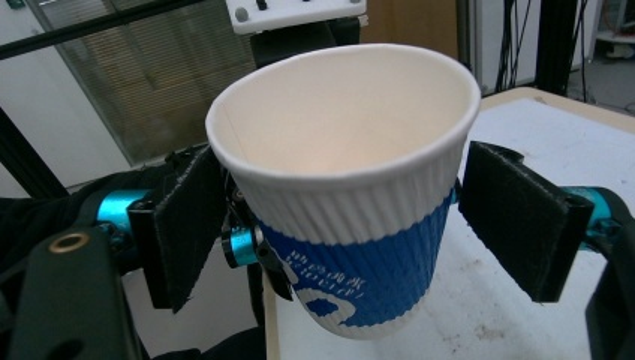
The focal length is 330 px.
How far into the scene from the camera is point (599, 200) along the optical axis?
0.07 meters

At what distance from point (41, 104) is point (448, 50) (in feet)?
8.03

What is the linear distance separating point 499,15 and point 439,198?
2.04 m

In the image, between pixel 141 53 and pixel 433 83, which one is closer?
pixel 433 83

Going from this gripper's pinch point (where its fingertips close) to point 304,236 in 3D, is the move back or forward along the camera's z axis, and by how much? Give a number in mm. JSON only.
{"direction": "back", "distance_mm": 25}

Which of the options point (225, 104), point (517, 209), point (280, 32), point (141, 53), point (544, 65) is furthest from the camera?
point (141, 53)

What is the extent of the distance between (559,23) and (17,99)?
2.76 meters

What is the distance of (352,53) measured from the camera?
120 mm

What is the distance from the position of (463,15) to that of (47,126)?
2578mm

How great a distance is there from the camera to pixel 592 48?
2.05 meters

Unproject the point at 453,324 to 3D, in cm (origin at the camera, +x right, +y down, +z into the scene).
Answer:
(11.6, 12.4, 27.6)

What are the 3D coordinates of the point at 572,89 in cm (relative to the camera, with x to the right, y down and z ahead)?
(120.6, -42.5, 152.4)

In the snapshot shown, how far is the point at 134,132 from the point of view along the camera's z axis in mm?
2228

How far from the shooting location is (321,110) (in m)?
0.13

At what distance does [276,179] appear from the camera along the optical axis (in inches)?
2.89

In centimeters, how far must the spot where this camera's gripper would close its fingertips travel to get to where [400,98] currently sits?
4.2

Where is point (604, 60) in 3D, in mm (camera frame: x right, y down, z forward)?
(2071, -856, 2336)

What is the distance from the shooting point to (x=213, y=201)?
9.7cm

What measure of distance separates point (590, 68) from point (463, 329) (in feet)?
9.46

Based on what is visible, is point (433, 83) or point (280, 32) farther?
point (280, 32)

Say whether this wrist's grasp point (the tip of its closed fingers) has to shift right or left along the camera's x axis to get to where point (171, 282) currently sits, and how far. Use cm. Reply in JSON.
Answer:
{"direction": "left", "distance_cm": 4.4}

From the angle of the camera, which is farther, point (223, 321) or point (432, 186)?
point (223, 321)

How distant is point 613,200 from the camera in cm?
7.5

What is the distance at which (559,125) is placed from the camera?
0.50 metres

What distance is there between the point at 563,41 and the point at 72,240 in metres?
1.55

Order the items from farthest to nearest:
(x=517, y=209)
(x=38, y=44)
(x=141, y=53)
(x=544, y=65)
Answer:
(x=141, y=53), (x=544, y=65), (x=38, y=44), (x=517, y=209)

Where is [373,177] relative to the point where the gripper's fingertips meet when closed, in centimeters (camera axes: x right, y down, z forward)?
(0.3, -0.7, -4.2)
